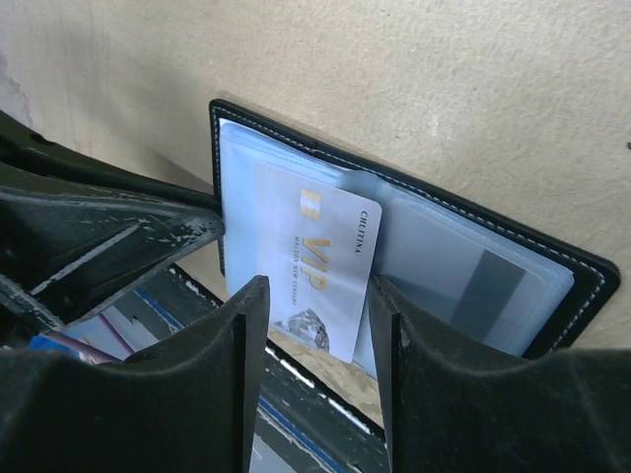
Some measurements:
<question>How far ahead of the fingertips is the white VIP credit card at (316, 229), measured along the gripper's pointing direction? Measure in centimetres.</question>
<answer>1.7cm</answer>
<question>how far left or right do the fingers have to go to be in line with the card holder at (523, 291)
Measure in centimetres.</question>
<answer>right: 6.1cm</answer>
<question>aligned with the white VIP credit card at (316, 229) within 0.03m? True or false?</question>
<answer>true</answer>
